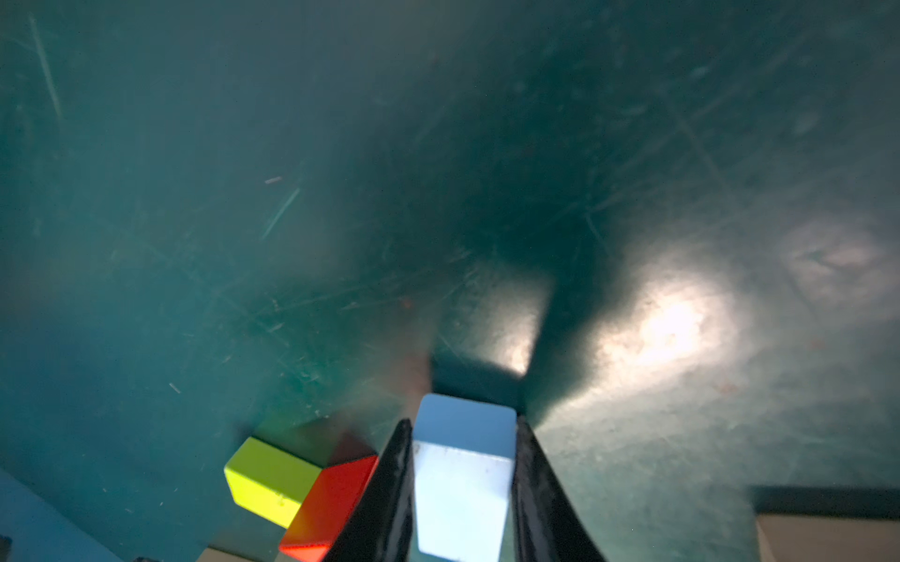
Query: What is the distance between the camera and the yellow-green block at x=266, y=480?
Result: 13.2 centimeters
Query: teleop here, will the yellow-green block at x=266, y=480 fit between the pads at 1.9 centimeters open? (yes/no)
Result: no
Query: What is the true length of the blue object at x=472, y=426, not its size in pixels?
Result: 2.6 centimeters
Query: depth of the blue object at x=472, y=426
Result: 8.3 centimeters
